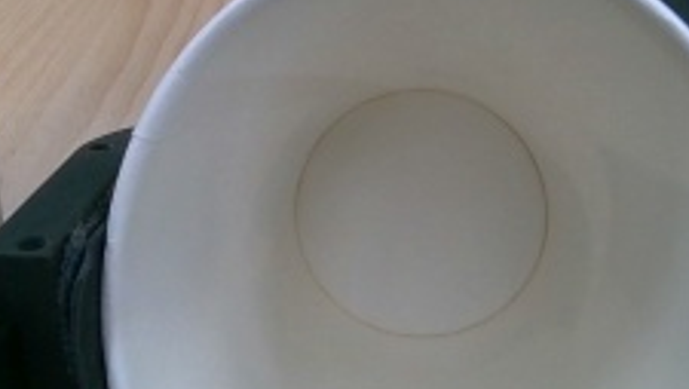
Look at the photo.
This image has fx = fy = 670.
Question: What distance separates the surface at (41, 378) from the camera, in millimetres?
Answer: About 72 mm.

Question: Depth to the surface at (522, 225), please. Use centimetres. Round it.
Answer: About 11 cm.

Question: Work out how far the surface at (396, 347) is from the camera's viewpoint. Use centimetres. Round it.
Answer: About 11 cm.

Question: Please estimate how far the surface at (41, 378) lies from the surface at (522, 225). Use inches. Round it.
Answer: About 3 in.

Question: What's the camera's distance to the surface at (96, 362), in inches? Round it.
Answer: About 3 in.

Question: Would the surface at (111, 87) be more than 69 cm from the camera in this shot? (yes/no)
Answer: No.

